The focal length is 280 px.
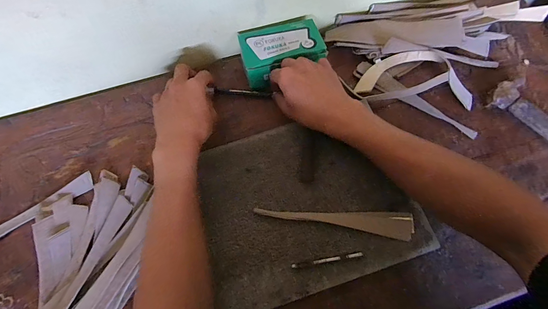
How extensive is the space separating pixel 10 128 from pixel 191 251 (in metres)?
0.37

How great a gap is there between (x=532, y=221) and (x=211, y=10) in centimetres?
43.6

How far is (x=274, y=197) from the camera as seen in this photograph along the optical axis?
369mm

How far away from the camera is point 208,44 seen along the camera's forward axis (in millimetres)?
434

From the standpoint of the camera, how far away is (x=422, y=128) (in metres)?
0.42

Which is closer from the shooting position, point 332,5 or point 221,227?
point 221,227

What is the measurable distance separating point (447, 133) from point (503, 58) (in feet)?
0.58

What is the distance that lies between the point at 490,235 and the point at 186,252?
1.021 ft

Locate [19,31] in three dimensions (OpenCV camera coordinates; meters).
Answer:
(-0.304, -0.146, 0.334)

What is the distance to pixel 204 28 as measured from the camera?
1.342ft

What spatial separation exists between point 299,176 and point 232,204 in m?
0.10

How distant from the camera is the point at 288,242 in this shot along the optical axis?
35.0 cm

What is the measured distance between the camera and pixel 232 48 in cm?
44.8

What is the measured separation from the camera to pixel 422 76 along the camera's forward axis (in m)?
0.43

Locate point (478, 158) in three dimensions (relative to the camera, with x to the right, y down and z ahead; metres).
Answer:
(0.299, 0.006, 0.408)

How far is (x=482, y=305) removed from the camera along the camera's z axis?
0.34 meters

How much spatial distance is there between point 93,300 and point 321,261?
0.26 metres

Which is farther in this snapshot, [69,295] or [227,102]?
[227,102]

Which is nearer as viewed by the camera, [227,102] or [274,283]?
[274,283]

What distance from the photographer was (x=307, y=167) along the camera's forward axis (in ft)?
1.25

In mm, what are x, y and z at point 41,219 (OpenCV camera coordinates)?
(-301, 84, 362)
